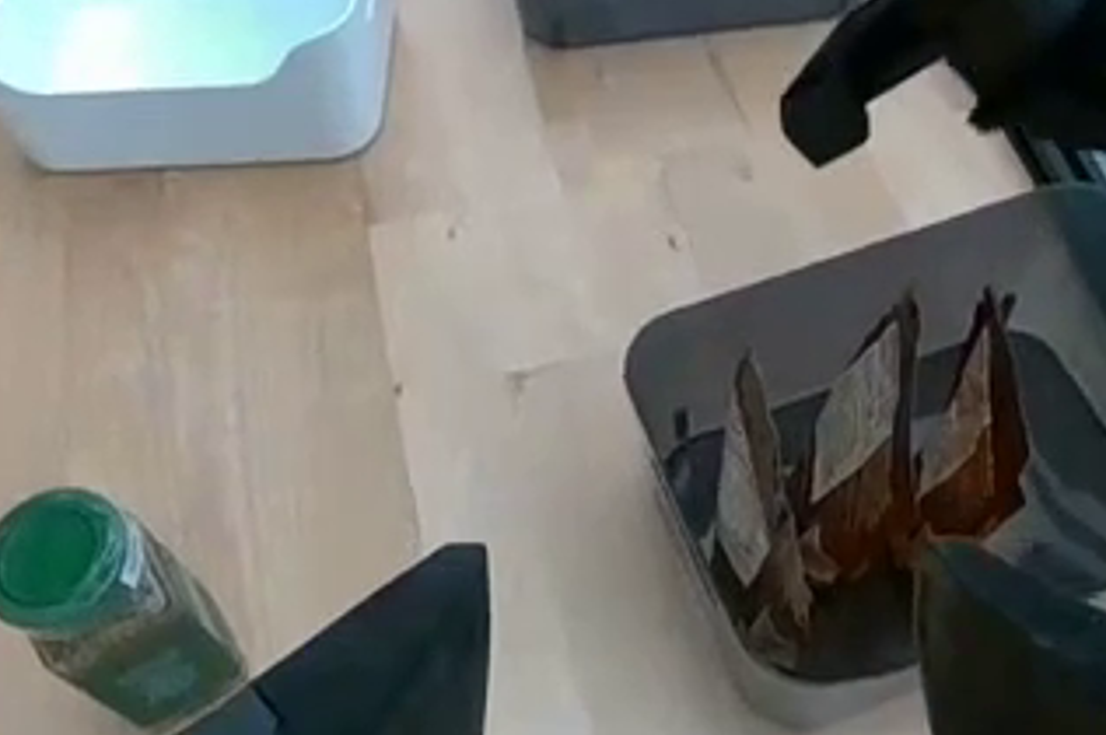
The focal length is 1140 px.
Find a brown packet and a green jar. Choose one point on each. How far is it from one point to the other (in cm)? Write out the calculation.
Brown packet: at (859, 505), depth ~ 34.8 cm
Green jar: at (82, 582), depth ~ 32.8 cm
Offset in the image plane ~ 23.1 cm
Depth offset = 34.8 - 32.8 = 2.0 cm
Distance = sqrt(offset in the image plane**2 + depth offset**2) = sqrt(23.1**2 + 2.0**2) = 23.2 cm
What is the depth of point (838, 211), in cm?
51.5
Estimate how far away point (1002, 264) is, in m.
0.430
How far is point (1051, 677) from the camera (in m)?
0.078
